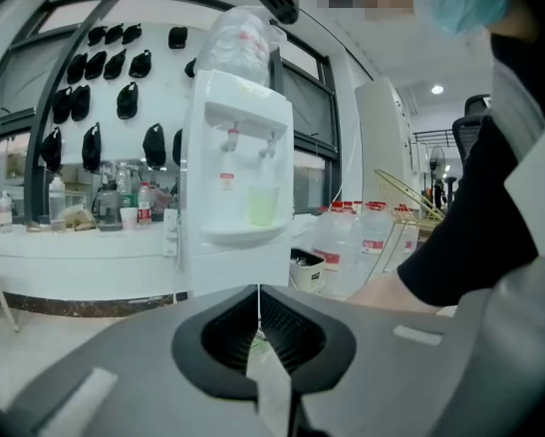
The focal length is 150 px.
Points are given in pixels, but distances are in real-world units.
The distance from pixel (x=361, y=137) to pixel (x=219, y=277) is 179.8 cm.
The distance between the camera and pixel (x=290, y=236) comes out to 46.1 cm.
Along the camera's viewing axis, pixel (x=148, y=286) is 48.0 cm out.
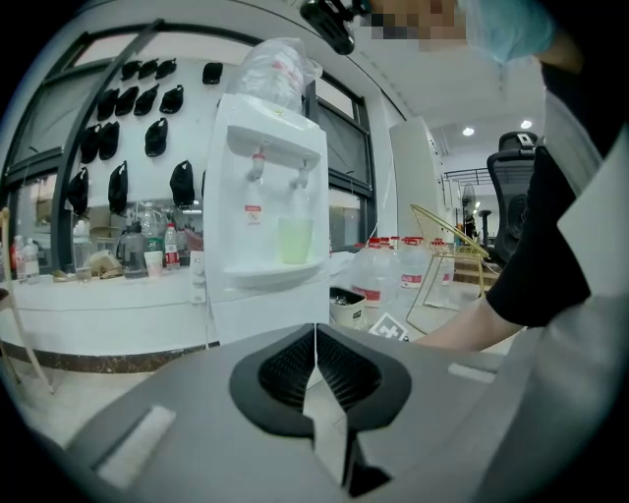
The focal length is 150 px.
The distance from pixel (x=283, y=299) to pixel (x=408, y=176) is 166.5 cm.
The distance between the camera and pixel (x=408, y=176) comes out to 128.4 cm.
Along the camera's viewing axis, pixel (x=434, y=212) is 112.6 cm out.
